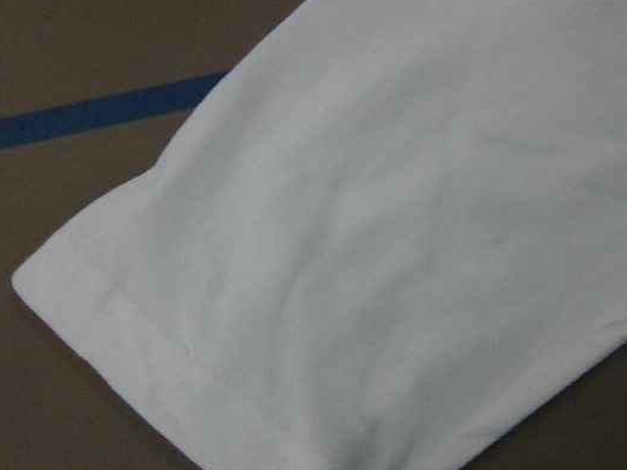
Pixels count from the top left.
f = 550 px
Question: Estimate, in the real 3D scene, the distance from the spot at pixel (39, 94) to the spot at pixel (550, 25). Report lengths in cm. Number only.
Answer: 16.5

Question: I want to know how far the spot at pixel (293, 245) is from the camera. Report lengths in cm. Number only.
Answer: 16.6

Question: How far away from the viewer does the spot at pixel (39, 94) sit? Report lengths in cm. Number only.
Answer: 17.6

